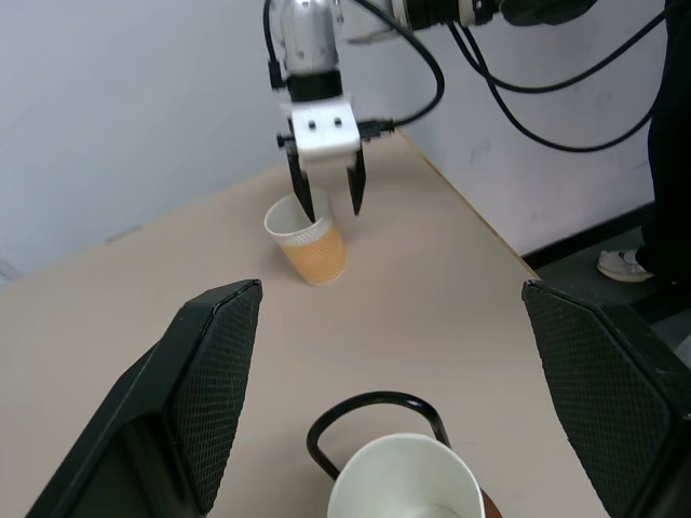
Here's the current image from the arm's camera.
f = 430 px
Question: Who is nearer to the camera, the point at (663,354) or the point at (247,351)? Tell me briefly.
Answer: the point at (663,354)

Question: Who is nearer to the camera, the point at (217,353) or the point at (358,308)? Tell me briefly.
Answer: the point at (217,353)

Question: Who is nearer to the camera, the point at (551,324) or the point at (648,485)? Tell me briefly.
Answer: the point at (648,485)

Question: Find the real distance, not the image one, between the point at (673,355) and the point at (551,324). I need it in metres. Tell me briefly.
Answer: About 0.026 m apart.

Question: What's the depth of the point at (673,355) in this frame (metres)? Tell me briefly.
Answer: Estimated at 0.064 m.

